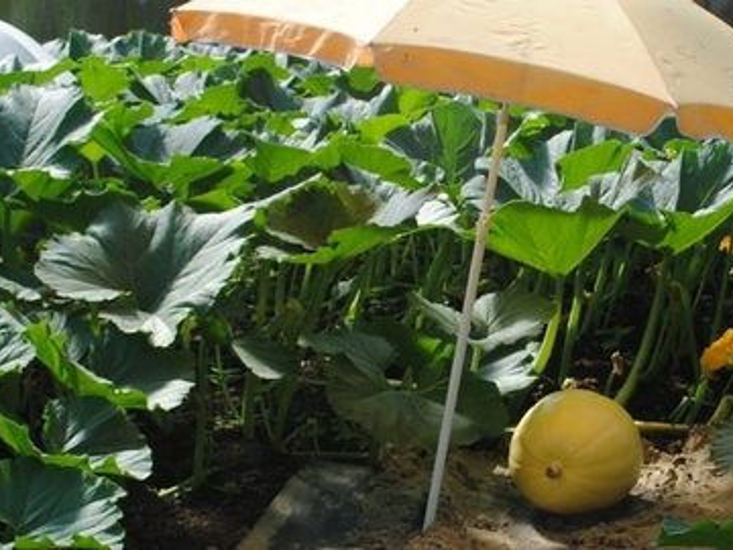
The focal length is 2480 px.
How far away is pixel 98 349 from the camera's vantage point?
3.31 m

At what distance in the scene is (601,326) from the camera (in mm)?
4280

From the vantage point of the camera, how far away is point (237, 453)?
3.75 m

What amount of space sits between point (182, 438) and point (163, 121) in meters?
0.66

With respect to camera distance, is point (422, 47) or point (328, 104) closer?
point (422, 47)

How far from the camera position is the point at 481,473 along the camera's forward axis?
12.1 ft

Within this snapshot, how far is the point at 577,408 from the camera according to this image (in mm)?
3492

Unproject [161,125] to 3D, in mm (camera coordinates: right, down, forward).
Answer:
(-331, -243, 4049)

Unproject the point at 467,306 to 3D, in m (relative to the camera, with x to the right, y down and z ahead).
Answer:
(0.14, 0.04, 3.42)

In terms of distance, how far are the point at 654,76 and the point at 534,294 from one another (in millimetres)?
637

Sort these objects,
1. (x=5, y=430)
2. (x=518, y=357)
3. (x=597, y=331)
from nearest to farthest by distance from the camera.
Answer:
(x=5, y=430), (x=518, y=357), (x=597, y=331)

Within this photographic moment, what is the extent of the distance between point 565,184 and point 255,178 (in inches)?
19.5

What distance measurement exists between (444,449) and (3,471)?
0.66 m

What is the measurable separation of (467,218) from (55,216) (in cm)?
66

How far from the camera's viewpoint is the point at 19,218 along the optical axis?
3724 millimetres

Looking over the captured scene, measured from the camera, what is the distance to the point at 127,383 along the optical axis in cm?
328

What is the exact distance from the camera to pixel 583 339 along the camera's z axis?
4247 millimetres

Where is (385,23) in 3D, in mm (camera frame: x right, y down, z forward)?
(25, -328, 3233)

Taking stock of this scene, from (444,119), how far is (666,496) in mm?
948

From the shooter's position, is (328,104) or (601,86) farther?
(328,104)

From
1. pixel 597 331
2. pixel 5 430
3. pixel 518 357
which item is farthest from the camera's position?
pixel 597 331

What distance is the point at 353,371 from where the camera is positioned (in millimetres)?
3530
